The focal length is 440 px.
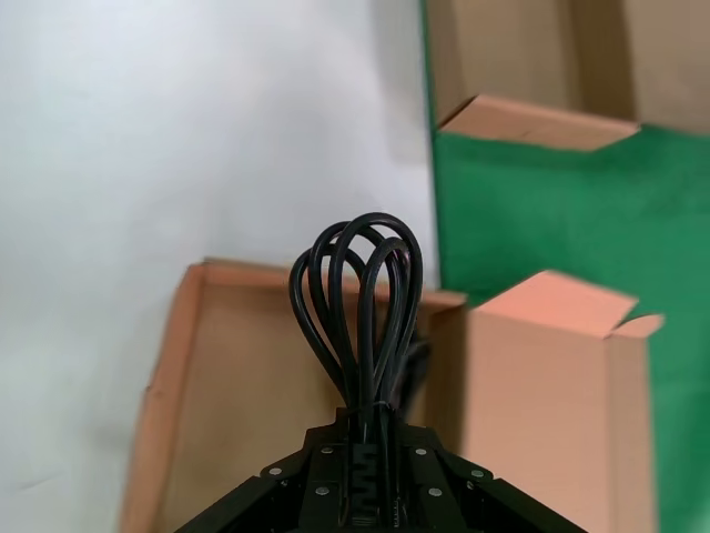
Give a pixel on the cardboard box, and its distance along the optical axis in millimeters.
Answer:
(256, 389), 299 millimeters

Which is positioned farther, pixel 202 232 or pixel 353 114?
pixel 353 114

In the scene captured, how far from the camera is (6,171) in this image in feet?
0.91

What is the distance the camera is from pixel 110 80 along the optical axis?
0.999ft

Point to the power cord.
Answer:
(361, 301)

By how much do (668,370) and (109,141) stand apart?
1.735 ft

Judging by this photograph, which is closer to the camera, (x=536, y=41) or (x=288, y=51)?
(x=288, y=51)

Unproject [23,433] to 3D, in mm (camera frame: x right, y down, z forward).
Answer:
(-200, 98, 257)

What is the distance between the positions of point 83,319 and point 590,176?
0.45 metres

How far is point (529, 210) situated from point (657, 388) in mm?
215

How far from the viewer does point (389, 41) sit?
384 mm

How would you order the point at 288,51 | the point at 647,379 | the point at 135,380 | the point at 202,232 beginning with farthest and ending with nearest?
the point at 647,379
the point at 288,51
the point at 202,232
the point at 135,380

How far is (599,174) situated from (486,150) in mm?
133

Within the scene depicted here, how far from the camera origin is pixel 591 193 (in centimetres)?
42.7

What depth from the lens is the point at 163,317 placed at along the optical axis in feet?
0.96

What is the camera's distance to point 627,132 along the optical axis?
391 millimetres

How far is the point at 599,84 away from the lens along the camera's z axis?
1.374 ft

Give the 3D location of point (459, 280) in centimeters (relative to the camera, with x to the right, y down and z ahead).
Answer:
(8.6, 1.0, 36.4)

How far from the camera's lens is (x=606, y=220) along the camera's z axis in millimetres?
427
